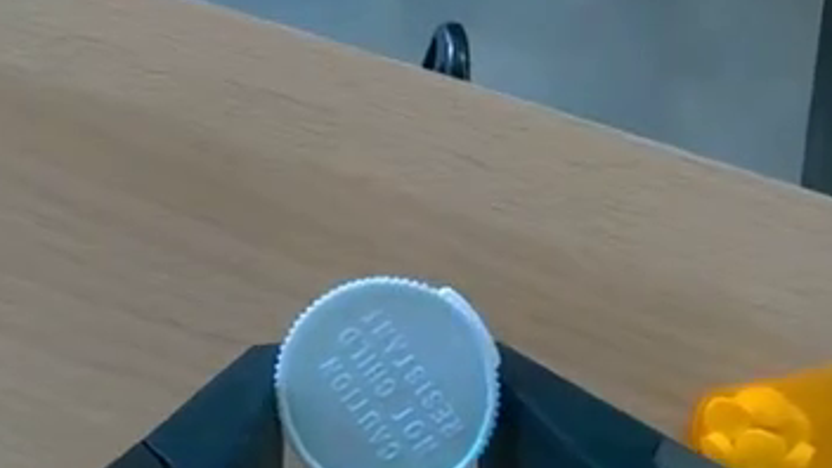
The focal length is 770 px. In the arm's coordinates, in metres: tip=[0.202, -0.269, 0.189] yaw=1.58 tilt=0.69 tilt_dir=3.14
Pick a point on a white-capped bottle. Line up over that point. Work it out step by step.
White-capped bottle: at (391, 391)
Where the gripper would land: (391, 373)
Offset right in the picture: about -0.002 m
Offset up in the picture: about -0.004 m
Picture right, in the arm's axes = (cos(yaw), sin(yaw)) = (cos(1.58), sin(1.58)) = (-0.009, 1.000)
Picture up, in the arm's axes = (-sin(yaw), cos(yaw)) = (-1.000, -0.009)
Move = offset right * picture right + offset up * picture up = -0.002 * (-0.009, 1.000) + (-0.004) * (-1.000, -0.009) = (0.004, -0.002) m
Goal = tip + move = (0.202, -0.269) + (0.004, -0.002) = (0.206, -0.271) m
Distance to move = sqrt(0.004^2 + (-0.002)^2) = 0.004 m
Lined up before moving (within 0.02 m)? 0.004 < 0.02, so yes
